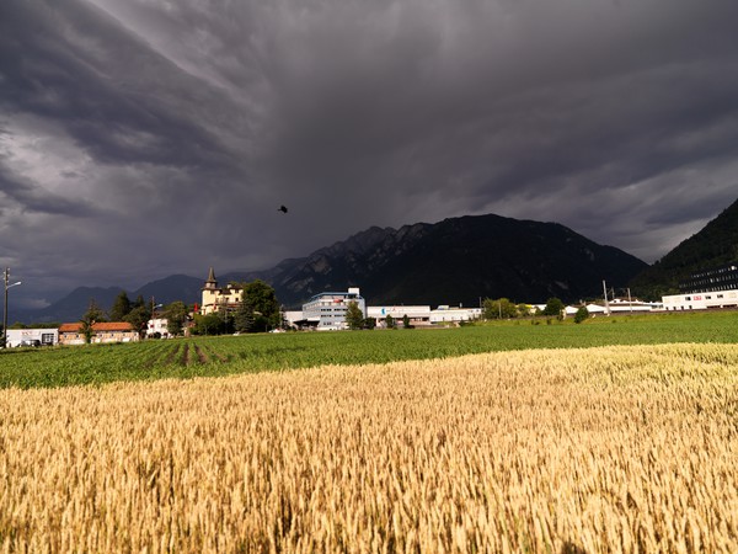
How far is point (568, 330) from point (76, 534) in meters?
73.3

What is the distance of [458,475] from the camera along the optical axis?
362cm

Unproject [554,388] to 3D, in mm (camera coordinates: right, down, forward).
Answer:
(4484, 2696, 9797)

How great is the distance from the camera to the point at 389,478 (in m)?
3.69

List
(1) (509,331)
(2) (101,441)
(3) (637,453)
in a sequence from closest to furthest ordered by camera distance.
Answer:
(3) (637,453) → (2) (101,441) → (1) (509,331)

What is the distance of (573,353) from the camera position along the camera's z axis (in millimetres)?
19328

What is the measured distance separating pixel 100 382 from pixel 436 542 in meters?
19.2

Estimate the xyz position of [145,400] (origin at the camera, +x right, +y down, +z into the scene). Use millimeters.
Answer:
(-5226, 2894, 9469)

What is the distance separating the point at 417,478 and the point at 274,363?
70.2 ft

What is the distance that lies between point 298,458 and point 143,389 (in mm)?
9931

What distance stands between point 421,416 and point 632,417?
3.36 m

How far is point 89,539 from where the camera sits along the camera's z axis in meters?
2.70

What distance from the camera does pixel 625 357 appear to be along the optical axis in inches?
643

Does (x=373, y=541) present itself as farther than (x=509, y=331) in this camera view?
No

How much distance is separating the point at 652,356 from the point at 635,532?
17227 millimetres

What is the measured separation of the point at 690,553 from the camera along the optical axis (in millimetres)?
2502

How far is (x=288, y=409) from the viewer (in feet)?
24.0

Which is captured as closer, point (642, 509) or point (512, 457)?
point (642, 509)

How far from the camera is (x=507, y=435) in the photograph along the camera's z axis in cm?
491

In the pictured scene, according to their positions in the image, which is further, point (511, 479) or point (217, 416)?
point (217, 416)

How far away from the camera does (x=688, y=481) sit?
3508mm

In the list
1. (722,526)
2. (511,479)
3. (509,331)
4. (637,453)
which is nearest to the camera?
(722,526)

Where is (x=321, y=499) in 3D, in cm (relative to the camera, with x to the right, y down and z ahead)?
(-40, 187, 340)
